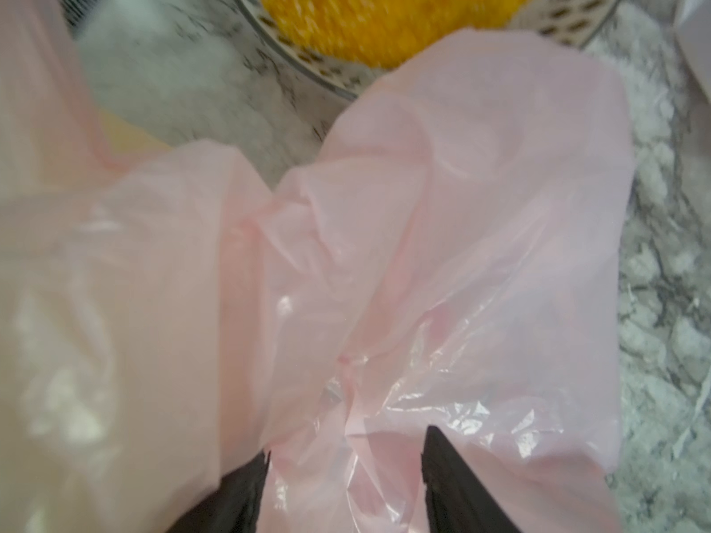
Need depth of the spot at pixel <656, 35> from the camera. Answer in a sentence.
The distance from the camera to the spot at pixel <656, 35> is 18.3 cm.

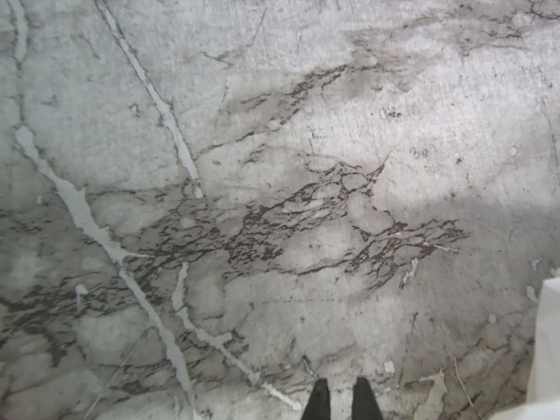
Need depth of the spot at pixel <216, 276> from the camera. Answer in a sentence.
The distance from the camera to the spot at pixel <216, 276> is 14.3 cm.

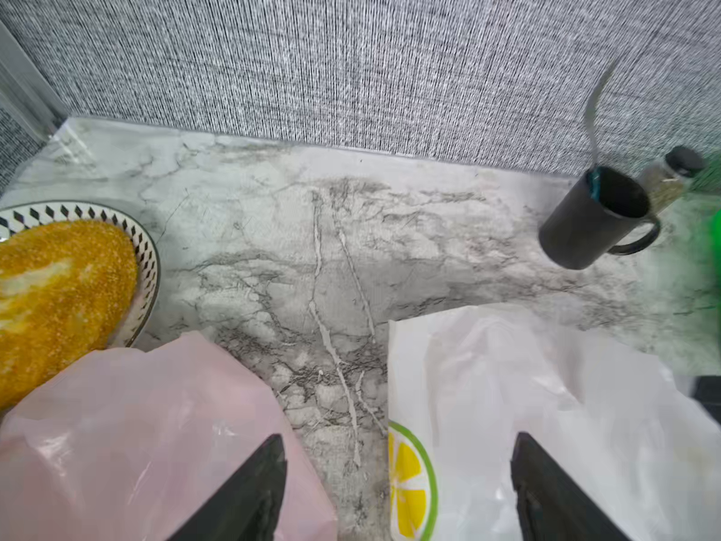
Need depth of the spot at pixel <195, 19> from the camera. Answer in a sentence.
The distance from the camera to the spot at pixel <195, 19> is 38.3 cm.

